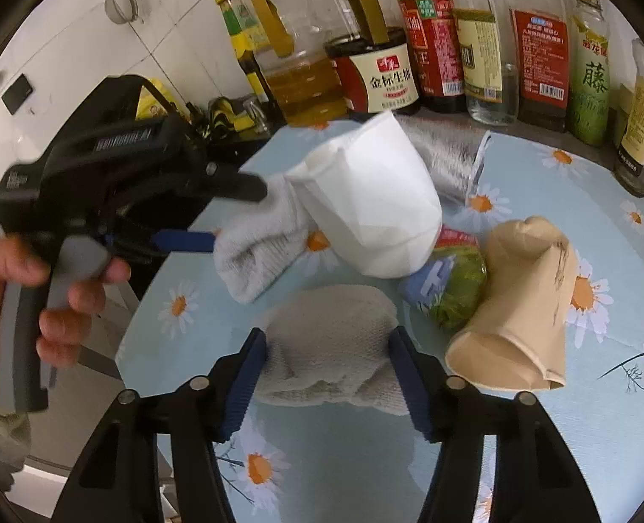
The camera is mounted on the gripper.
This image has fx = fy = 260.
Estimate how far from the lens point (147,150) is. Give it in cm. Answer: 9
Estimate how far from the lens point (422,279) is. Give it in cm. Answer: 14
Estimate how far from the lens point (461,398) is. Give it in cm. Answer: 6
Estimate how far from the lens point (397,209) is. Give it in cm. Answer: 14
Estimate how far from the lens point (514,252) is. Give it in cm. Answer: 10
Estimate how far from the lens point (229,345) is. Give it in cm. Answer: 19
